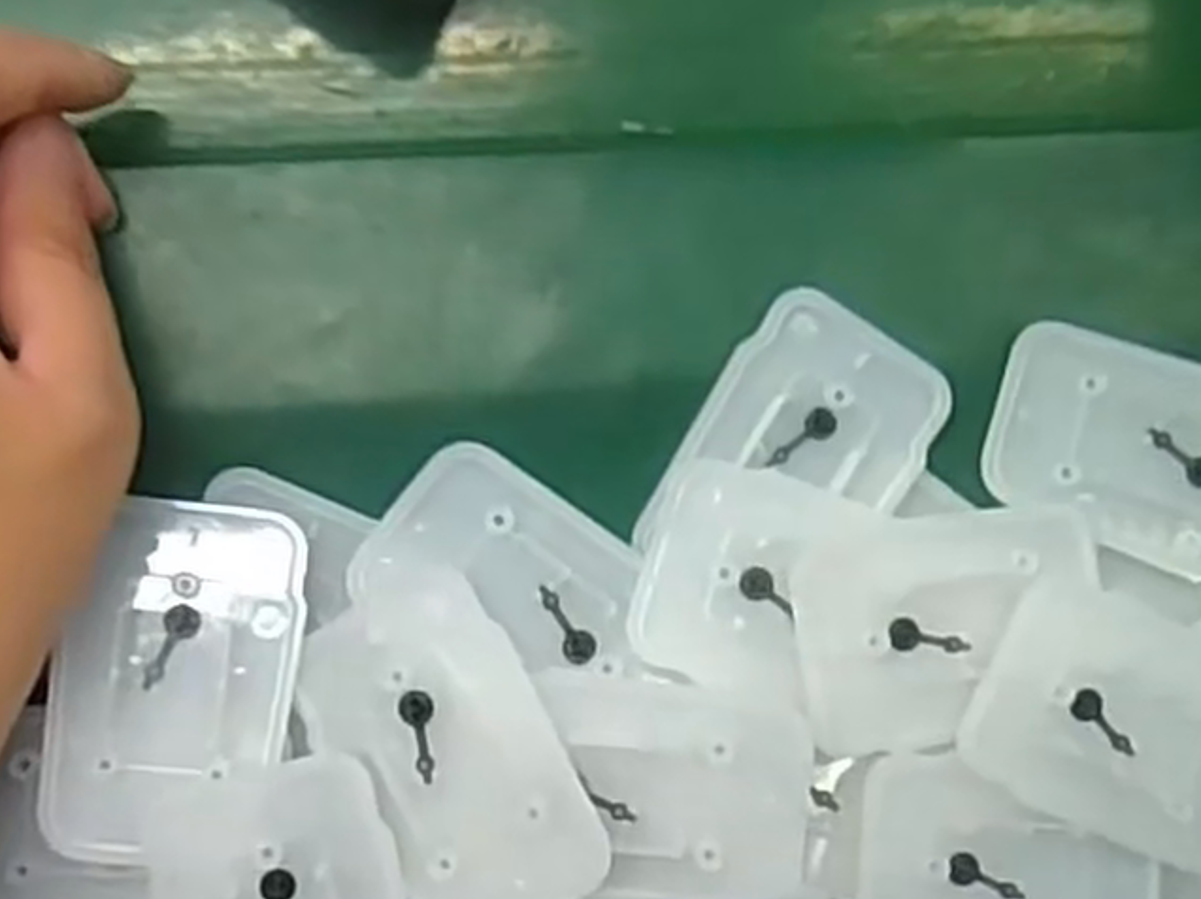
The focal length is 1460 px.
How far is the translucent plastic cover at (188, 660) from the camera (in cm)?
28.2
